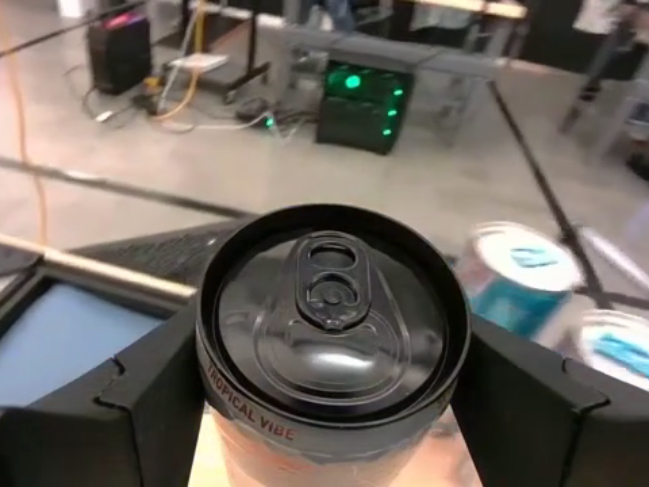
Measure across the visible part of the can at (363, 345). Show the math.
Real span ≈ 5.3 cm
Opposite edges: (196, 345), (468, 345)
Apparent span = 468 − 196 = 272 px
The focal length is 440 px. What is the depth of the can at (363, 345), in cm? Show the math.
Depth = focal length × real span ÷ apparent span = 440 × 5.3 ÷ 272 = 8.6 cm
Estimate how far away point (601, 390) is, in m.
0.063
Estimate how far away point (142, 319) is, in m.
0.367
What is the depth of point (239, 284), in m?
0.098
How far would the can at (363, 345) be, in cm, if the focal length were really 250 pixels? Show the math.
Depth = focal length × real span ÷ apparent span = 250 × 5.3 ÷ 272 = 4.9 cm
